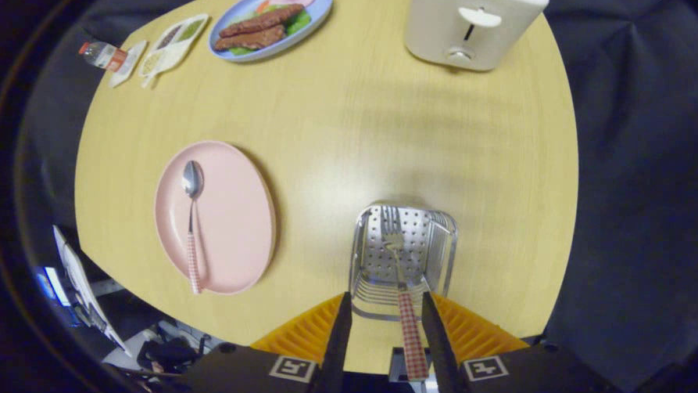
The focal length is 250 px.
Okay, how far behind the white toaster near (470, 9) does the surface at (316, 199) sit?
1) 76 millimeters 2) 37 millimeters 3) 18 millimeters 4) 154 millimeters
4
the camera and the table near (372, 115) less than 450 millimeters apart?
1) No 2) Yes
2
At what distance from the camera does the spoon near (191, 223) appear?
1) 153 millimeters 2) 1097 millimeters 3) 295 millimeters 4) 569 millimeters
3
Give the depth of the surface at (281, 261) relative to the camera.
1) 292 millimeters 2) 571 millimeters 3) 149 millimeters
1
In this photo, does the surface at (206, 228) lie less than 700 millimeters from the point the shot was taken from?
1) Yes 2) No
1
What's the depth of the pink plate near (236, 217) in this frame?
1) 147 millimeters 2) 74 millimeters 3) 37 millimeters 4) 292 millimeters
4
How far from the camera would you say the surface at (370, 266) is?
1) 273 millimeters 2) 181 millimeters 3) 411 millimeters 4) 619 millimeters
1
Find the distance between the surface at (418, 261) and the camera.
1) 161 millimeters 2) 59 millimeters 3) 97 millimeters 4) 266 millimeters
4
